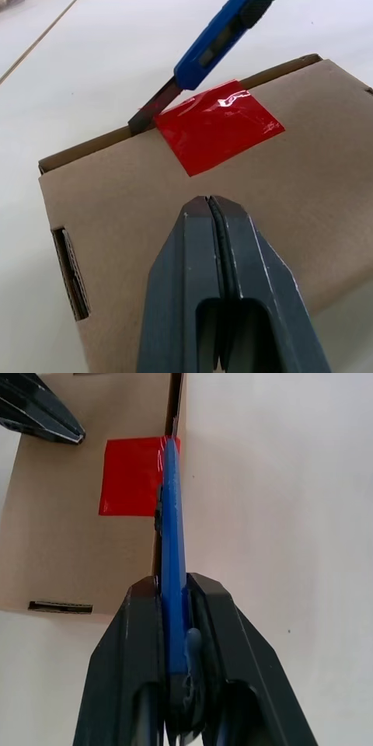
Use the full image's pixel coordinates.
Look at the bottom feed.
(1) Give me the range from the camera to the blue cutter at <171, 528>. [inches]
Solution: approximately 3.6 in
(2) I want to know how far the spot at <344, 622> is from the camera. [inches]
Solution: approximately 7.0 in
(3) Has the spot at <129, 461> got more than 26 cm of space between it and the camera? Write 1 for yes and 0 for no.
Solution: 0
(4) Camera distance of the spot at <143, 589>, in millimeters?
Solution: approximately 78 mm
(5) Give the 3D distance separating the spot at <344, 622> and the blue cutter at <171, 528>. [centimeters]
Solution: approximately 13.6 cm
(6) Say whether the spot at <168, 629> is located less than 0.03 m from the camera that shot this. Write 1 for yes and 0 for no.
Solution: 0
